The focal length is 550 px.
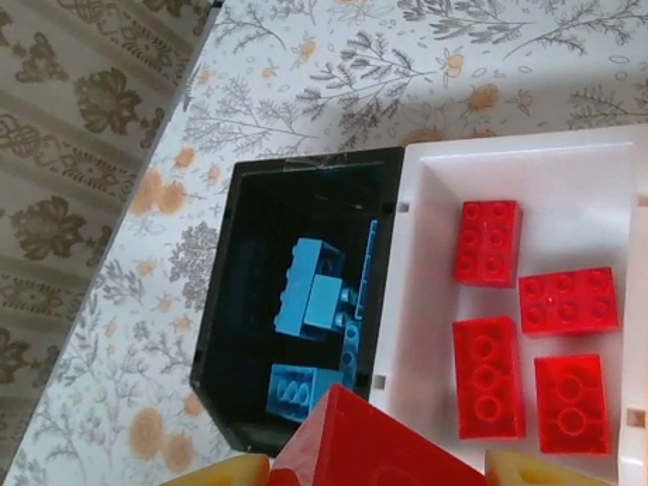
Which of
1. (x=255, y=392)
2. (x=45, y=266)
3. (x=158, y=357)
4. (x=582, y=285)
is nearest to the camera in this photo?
(x=582, y=285)

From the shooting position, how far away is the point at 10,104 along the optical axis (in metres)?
0.519

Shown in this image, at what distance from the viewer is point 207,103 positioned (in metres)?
0.521

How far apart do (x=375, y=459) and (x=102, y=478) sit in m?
0.454

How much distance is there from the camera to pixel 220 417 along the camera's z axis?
0.339m

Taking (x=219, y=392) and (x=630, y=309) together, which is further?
(x=219, y=392)

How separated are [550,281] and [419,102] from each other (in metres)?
0.169

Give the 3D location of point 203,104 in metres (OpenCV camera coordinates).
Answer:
(-0.110, -0.127, 0.524)

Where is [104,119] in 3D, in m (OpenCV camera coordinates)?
(-0.223, -0.126, 0.585)

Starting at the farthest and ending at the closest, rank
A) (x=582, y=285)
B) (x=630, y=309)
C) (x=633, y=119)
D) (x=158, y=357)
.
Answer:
(x=158, y=357), (x=633, y=119), (x=582, y=285), (x=630, y=309)

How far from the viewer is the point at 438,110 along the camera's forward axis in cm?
38.0

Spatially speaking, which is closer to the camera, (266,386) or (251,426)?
(251,426)

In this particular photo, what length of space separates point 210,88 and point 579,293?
38.4 centimetres

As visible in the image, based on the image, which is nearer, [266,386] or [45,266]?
[266,386]

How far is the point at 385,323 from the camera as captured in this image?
0.881 feet

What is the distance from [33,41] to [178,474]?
398 mm

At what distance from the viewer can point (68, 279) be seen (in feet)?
1.976

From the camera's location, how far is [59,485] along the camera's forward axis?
482 millimetres

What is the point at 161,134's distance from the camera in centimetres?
55.6

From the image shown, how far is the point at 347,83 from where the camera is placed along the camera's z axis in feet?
1.424

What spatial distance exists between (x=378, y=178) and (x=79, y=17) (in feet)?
1.267

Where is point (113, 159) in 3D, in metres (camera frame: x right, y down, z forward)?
(-0.222, -0.087, 0.604)

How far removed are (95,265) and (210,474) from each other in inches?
23.05
